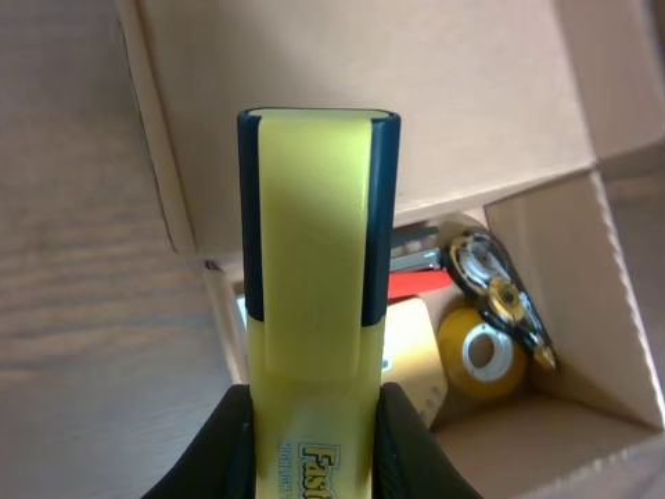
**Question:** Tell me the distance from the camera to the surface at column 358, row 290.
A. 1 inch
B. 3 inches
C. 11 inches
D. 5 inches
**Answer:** B

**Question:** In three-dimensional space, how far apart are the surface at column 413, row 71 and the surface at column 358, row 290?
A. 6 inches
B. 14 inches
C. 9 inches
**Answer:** A

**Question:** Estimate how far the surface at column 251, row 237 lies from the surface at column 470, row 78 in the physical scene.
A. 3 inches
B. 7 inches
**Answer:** B

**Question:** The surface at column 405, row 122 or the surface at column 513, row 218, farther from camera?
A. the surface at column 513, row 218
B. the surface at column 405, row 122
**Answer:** A

